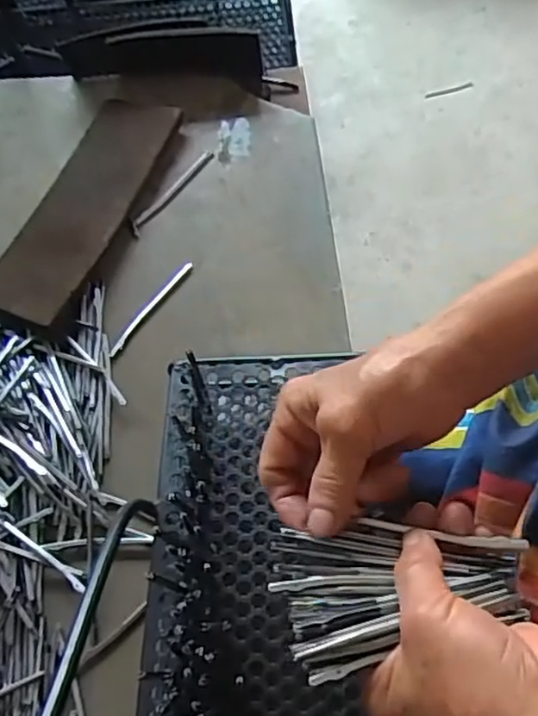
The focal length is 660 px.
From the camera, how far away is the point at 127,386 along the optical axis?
20.96 inches

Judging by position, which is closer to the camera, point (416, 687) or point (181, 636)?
point (416, 687)

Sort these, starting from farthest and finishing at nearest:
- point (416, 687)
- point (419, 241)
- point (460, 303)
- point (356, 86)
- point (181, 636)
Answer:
point (356, 86)
point (419, 241)
point (181, 636)
point (460, 303)
point (416, 687)

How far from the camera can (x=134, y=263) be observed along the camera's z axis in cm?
58.1

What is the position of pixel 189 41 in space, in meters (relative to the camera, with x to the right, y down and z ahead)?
(-0.076, -0.303, 0.646)

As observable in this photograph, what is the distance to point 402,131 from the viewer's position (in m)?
1.33

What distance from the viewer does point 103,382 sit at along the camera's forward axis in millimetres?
528

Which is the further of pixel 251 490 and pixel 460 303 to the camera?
pixel 251 490

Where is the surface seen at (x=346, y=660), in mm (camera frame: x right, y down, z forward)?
(34, 134, 284)

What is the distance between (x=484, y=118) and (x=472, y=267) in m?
0.39

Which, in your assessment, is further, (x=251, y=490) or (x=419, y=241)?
(x=419, y=241)

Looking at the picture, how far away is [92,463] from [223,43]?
0.42 m

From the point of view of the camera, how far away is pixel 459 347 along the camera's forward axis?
319 millimetres

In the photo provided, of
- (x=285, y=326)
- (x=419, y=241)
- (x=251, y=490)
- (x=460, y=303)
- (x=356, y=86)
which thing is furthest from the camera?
(x=356, y=86)

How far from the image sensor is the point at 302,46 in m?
1.47

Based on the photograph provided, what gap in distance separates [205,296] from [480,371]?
29.1cm

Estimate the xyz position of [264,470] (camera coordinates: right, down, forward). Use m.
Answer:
(-0.002, 0.061, 0.357)

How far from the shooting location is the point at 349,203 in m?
1.25

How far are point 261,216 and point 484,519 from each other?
0.32 meters

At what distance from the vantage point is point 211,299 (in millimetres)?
561

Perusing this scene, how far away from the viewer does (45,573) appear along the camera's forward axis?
469 millimetres

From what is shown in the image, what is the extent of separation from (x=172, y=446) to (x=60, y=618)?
153 mm

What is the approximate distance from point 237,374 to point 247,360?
0.01 metres
